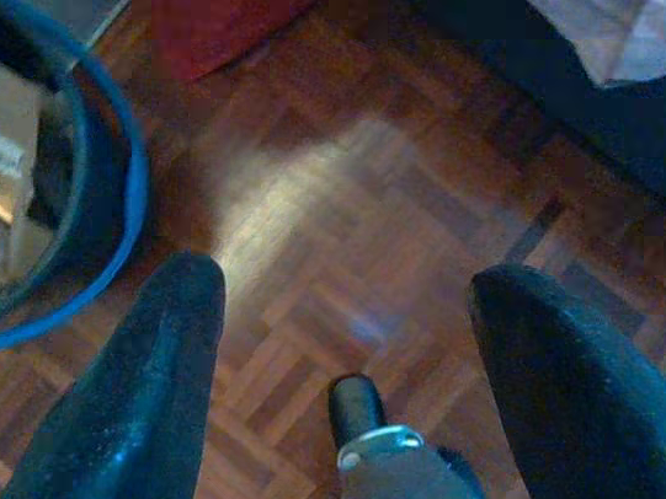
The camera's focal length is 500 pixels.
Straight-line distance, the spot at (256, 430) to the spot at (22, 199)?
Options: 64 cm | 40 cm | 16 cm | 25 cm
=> 40 cm
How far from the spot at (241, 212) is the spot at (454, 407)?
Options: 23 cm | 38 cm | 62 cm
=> 38 cm
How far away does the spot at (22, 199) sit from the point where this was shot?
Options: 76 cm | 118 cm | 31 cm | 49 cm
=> 49 cm
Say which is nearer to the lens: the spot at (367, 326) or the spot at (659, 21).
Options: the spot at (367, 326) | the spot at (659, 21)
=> the spot at (659, 21)
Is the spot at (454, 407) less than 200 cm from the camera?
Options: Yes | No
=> Yes
